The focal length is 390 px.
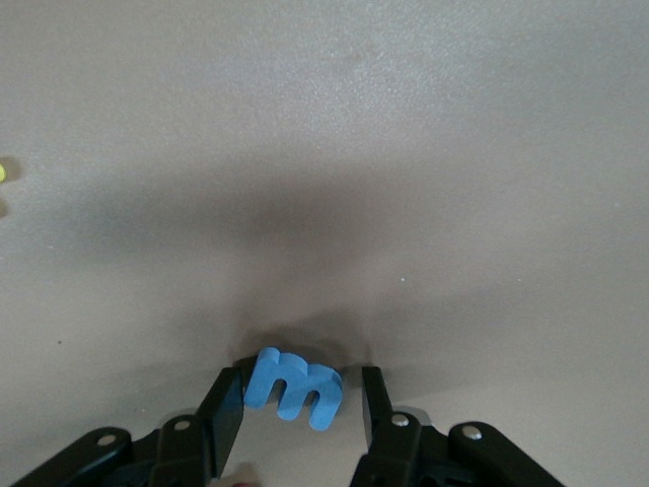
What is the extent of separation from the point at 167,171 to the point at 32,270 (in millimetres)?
65

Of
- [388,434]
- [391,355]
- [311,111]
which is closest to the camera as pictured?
[388,434]

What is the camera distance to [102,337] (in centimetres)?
15.1

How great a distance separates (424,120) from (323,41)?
42 millimetres

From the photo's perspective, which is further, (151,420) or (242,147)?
(151,420)

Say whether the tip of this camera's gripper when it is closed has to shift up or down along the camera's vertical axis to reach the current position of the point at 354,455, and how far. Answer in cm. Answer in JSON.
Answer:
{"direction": "down", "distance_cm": 3.1}

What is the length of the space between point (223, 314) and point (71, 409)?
7.8 centimetres

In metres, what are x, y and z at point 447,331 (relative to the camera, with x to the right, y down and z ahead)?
(0.047, 0.034, 0.153)

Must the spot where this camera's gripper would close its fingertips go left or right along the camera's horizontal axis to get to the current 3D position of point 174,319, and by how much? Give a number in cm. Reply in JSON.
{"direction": "left", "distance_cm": 4.7}

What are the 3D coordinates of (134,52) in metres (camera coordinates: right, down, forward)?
(-0.062, -0.062, 0.126)

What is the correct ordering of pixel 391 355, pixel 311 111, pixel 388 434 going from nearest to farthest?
1. pixel 388 434
2. pixel 311 111
3. pixel 391 355

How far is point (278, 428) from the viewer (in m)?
0.164

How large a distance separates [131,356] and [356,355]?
8.9cm

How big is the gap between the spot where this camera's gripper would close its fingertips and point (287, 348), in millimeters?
22

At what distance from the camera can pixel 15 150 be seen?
0.133 metres

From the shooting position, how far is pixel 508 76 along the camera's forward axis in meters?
0.130

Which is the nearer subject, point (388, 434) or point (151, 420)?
point (388, 434)

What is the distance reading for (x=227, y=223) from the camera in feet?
0.462

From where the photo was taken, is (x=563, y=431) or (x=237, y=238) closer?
(x=237, y=238)

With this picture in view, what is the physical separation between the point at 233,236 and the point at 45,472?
8.3 cm

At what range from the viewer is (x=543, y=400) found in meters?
0.162

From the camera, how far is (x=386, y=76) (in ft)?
0.423

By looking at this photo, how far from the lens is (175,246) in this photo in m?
0.143

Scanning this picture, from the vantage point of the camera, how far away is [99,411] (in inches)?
6.30

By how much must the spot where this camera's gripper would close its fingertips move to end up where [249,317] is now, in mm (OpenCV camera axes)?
(-19, -32, -13)

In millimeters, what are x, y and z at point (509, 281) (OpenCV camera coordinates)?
(69, 14, 148)

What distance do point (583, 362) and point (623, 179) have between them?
7.4 centimetres
